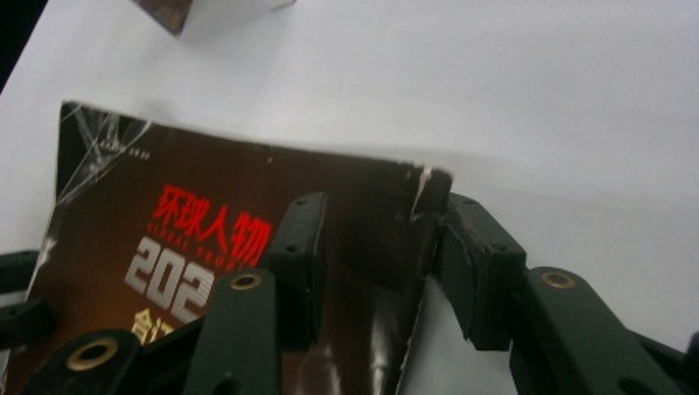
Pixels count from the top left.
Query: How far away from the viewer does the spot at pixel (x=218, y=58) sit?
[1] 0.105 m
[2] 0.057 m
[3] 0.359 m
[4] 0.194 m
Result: [4] 0.194 m
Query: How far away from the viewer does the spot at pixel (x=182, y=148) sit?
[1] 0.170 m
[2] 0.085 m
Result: [1] 0.170 m
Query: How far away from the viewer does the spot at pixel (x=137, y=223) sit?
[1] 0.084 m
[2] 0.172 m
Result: [2] 0.172 m
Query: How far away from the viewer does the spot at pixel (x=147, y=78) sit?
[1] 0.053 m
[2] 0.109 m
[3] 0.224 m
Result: [3] 0.224 m
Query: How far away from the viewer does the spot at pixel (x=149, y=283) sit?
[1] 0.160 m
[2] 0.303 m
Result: [1] 0.160 m
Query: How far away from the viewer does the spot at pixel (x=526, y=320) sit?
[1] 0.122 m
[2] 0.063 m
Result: [2] 0.063 m
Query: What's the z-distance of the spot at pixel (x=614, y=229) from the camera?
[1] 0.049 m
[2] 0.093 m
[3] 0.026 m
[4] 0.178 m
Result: [2] 0.093 m
